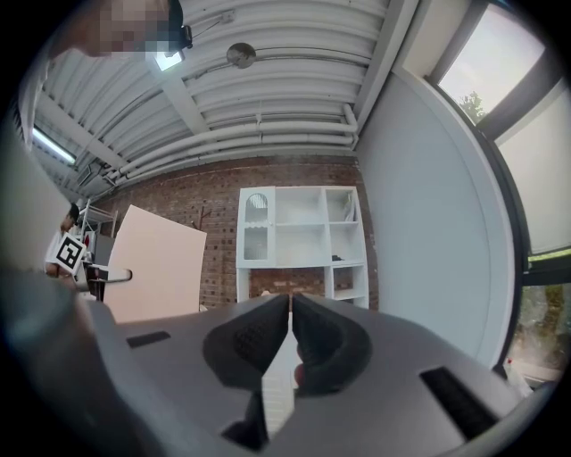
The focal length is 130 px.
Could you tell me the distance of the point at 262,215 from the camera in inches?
40.76

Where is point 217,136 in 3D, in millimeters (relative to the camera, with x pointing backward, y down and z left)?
(-1146, -949, 731)

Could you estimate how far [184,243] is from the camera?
0.961 ft

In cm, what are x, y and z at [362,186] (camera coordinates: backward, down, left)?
(-145.5, -48.6, -89.4)

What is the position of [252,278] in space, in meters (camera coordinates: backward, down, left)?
(-1.235, 0.489, 0.346)

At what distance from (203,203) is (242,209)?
0.759m

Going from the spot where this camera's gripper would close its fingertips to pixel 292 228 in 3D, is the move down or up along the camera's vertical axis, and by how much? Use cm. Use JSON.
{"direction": "up", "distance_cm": 4.9}

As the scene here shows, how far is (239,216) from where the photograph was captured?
1041 mm

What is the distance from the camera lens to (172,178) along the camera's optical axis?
1578 mm

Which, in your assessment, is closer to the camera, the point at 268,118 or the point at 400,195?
the point at 400,195

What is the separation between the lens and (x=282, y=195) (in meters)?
1.217

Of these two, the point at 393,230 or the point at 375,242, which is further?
the point at 375,242

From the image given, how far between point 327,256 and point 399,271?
66.3 cm

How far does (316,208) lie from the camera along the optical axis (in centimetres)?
130.7

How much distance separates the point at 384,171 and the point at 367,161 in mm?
369

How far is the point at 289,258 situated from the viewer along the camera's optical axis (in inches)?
47.07

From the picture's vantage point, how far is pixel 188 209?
4.710ft

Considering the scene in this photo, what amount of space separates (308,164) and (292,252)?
1.061 m

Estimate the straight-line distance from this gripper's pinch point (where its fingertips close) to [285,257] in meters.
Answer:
1.113

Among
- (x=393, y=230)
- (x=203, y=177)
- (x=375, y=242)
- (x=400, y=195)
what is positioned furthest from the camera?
(x=203, y=177)

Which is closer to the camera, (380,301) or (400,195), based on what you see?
(400,195)

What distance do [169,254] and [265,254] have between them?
28.61 inches

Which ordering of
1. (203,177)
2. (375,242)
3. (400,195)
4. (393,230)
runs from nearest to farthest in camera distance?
(400,195) < (393,230) < (375,242) < (203,177)

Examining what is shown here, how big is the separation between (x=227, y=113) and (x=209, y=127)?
337 millimetres

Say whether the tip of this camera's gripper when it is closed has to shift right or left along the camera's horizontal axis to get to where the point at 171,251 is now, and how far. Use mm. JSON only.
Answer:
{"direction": "left", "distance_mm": 275}

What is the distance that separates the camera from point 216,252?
130.8 cm

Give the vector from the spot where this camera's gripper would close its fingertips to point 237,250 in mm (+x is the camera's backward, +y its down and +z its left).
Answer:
(-872, 120, 372)
